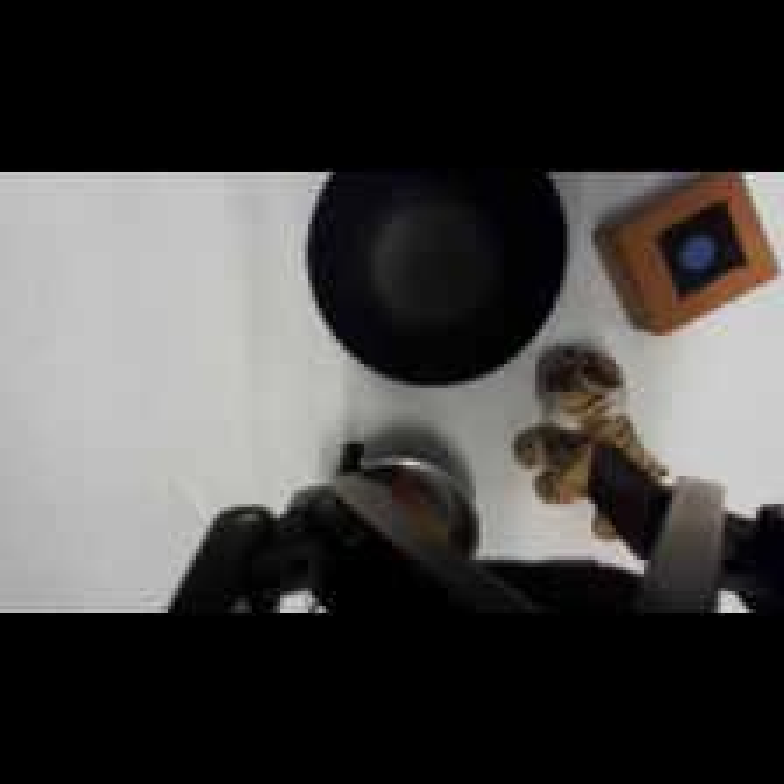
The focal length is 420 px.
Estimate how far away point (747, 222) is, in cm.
29.7
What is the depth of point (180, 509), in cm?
41.6
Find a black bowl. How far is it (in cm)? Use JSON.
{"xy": [428, 278], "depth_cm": 34.7}
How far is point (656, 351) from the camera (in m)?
0.355
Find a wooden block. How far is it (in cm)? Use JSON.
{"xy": [673, 264], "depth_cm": 30.4}
